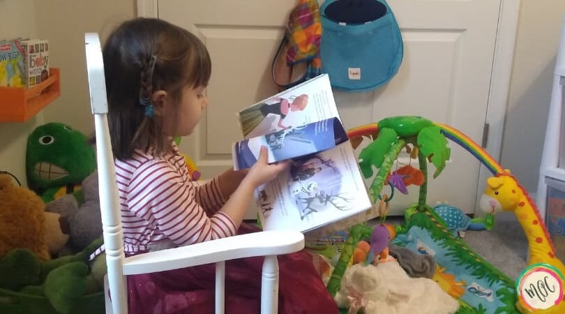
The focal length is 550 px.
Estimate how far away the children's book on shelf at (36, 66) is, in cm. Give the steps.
Opposite edges: (33, 39), (38, 83)
Real size ≈ 11.5 cm
Size in the image = sqrt((38 - 33)^2 + (83 - 39)^2) = 44 px
Depth = focal length * real size / size in the image = 550 * 11.5 / 44 = 143.8 cm
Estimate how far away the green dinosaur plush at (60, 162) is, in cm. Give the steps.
Opposite edges: (51, 122), (51, 200)
Real size ≈ 22.5 cm
Size in the image = 200 - 122 = 78 px
Depth = focal length * real size / size in the image = 550 * 22.5 / 78 = 158.7 cm
